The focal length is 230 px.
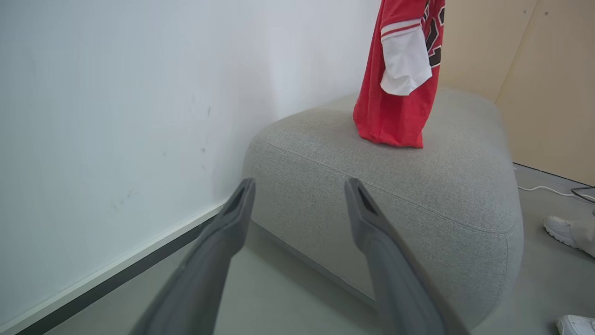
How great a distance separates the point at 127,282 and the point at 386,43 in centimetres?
73.6

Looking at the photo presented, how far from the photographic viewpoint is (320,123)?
20.89 inches

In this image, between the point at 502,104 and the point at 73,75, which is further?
the point at 502,104

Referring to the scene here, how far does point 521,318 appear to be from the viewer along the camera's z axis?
518 millimetres

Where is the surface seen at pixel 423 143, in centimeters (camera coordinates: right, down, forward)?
(25.2, -6.9, 45.5)

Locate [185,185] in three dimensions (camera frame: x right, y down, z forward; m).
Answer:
(-0.291, 0.022, 0.568)

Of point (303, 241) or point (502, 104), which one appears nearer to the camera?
point (303, 241)

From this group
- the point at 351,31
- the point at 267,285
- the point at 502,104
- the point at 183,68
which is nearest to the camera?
the point at 183,68

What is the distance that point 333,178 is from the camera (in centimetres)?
41.4

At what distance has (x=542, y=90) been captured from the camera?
1.097m

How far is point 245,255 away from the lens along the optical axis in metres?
0.618

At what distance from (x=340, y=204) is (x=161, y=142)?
40.5 centimetres

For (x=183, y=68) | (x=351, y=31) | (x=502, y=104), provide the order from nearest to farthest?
(x=183, y=68) < (x=351, y=31) < (x=502, y=104)

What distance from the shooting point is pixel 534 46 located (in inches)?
41.57

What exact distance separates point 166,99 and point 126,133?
0.103 metres

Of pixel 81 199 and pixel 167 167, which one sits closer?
pixel 81 199

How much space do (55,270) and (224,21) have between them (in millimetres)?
616

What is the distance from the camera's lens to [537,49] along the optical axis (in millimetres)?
1052

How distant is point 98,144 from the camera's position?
0.390 m

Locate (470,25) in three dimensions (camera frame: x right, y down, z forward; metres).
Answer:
(0.933, -0.827, 1.171)

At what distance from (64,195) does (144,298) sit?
0.904 ft

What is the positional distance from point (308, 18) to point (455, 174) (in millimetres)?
633

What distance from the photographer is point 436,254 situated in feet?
1.100
